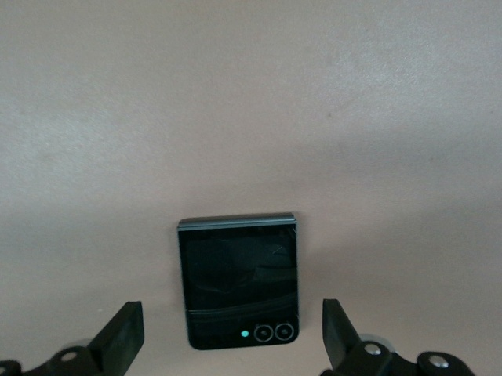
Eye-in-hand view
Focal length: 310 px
<question>narrower than 0.03 m, the squarish phone?</question>
<answer>no</answer>
